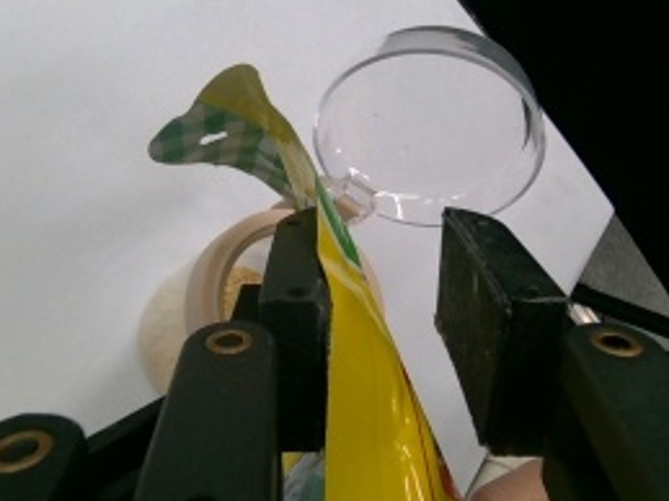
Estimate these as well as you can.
What distance is the round tan container near (215, 280) from the camera at? Measure in mm. Number only. -> 200
I want to know how far the point at (205, 411) is from the camera. Measure in mm. Number only. -> 62
Depth comparison between the point at (626, 269) and the point at (99, 259): which is farther? -> point at (626, 269)
I need to know: is the point at (21, 68) over 400 mm from the camera? -> No
